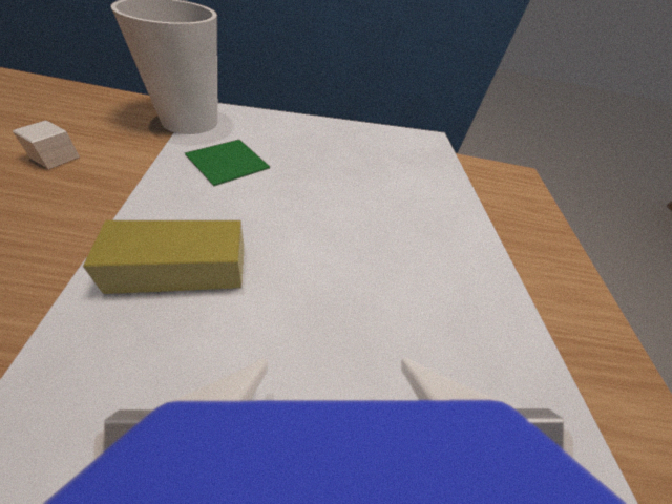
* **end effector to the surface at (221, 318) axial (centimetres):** 4
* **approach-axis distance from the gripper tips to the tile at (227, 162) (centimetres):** 14
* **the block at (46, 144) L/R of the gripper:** left
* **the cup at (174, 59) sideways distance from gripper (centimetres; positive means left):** 13
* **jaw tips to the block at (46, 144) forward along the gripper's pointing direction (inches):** 4
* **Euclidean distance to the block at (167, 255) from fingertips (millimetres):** 110
